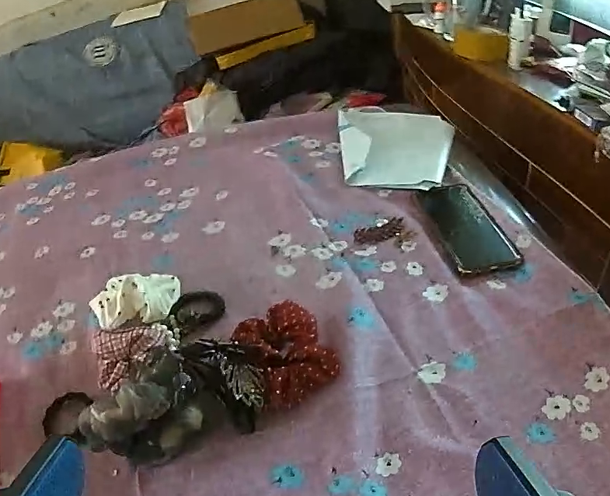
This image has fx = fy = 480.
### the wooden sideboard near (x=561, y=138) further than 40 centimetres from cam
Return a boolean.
True

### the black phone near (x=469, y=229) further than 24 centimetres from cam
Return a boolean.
True

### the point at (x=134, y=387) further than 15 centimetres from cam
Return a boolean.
True

